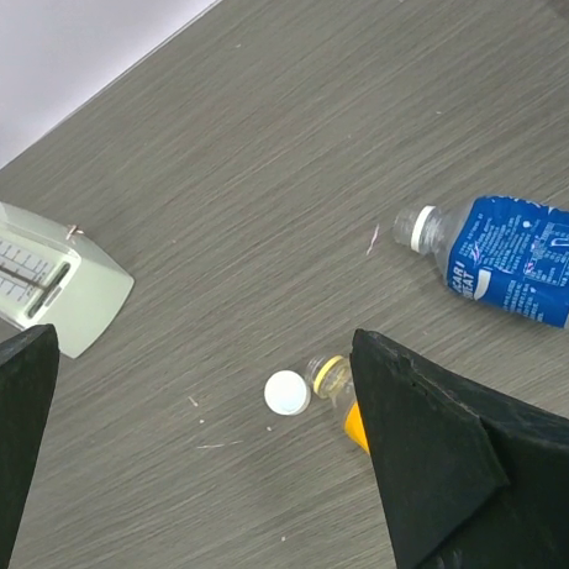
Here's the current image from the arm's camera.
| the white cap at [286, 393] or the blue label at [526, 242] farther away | The white cap. |
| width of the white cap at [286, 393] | 0.032 metres. |
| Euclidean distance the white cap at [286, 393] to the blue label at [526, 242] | 0.177 metres. |
